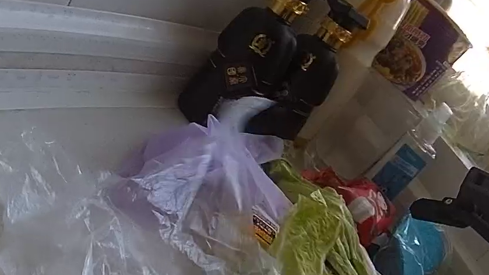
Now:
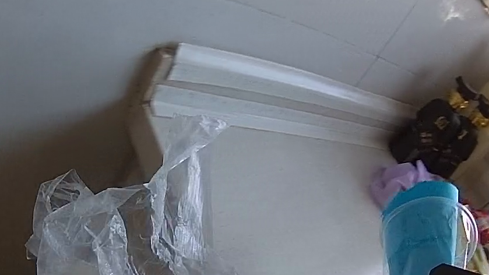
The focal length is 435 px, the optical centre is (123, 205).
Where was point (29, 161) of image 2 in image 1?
out of view
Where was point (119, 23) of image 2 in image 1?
out of view
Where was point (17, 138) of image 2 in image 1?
out of view
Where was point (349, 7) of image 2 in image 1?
out of view
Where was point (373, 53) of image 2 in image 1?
out of view
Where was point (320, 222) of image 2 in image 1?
out of view
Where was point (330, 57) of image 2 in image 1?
out of view
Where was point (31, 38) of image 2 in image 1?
out of view
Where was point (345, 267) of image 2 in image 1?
out of view
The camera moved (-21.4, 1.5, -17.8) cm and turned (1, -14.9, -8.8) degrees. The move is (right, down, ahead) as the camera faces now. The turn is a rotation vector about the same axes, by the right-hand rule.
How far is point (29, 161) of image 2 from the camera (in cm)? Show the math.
In image 1: out of view, so can't triangulate
Depth by eye ≈ 40.4 cm
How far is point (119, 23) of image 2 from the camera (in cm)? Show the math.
In image 1: out of view, so can't triangulate
Depth by eye ≈ 30.8 cm
